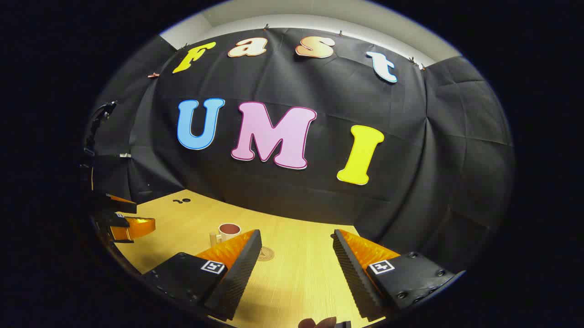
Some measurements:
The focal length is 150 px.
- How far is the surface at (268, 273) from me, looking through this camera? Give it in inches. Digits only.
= 12.4
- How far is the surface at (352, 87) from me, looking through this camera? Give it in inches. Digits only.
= 21.4
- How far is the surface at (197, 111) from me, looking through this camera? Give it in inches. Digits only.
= 23.4
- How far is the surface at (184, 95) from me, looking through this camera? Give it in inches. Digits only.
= 22.2
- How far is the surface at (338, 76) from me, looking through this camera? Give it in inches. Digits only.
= 21.1
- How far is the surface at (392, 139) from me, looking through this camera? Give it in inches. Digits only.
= 23.1
